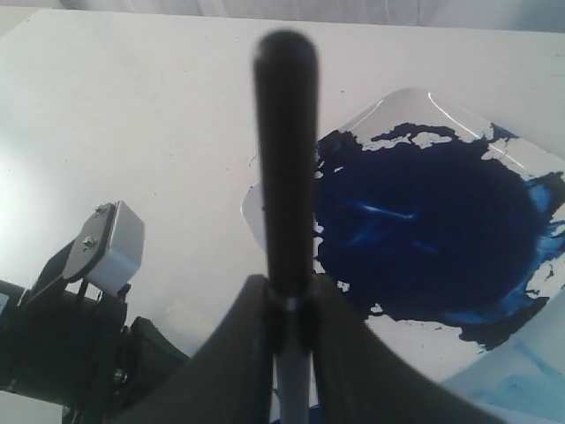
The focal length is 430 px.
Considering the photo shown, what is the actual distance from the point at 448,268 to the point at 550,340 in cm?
8.0

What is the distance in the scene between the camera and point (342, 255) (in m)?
0.376

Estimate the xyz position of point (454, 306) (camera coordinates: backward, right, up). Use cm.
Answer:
(-32.3, 12.7, -8.4)

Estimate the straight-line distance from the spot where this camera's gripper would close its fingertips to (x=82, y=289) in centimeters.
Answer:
18.6

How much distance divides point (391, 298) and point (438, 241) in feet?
0.210

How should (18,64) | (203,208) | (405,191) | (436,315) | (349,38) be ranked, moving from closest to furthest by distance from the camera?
1. (436,315)
2. (405,191)
3. (203,208)
4. (349,38)
5. (18,64)

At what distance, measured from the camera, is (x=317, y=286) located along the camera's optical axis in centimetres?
10.7

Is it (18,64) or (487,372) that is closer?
(487,372)

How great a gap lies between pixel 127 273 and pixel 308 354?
0.557ft

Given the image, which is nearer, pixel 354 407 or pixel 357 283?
pixel 354 407

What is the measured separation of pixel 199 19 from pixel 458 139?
526mm

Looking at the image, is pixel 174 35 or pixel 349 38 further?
pixel 174 35

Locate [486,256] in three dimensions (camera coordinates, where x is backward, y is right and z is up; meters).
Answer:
(-0.341, 0.160, -0.050)

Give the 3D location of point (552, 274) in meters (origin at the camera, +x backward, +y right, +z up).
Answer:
(-0.315, 0.194, -0.058)

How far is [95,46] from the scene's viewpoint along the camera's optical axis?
799mm

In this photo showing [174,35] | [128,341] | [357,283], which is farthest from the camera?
[174,35]

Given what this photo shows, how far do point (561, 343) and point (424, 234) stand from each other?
0.393 ft

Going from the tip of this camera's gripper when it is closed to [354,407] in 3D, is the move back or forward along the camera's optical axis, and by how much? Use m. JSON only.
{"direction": "back", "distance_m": 0.059}

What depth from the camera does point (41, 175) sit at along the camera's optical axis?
575 millimetres

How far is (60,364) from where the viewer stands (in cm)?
25.8

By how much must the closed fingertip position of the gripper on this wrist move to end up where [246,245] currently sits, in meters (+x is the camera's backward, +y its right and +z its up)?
(-0.293, -0.035, -0.016)

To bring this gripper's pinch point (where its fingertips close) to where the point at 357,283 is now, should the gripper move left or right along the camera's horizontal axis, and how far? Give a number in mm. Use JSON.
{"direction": "right", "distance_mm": 60}

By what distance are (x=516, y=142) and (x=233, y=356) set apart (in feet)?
1.274

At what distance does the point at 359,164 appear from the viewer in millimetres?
438

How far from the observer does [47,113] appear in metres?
0.681

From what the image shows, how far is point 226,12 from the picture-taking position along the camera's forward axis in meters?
0.867

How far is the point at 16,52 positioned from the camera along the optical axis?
881mm
